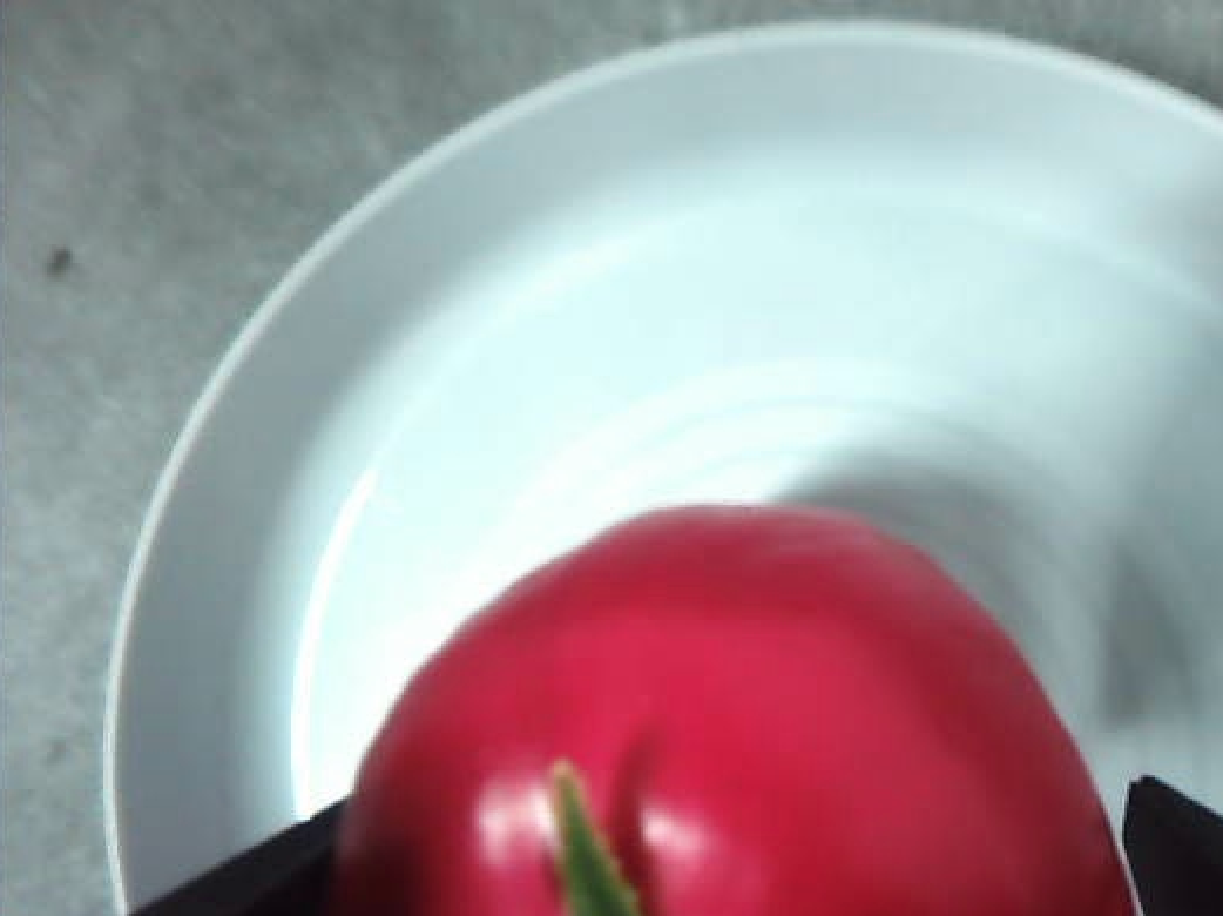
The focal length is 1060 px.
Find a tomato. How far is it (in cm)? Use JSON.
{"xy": [742, 776], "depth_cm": 7.7}
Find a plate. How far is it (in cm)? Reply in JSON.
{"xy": [224, 588], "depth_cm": 15.1}
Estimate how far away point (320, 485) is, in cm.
15.2
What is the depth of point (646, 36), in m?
0.149
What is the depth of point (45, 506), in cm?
16.9
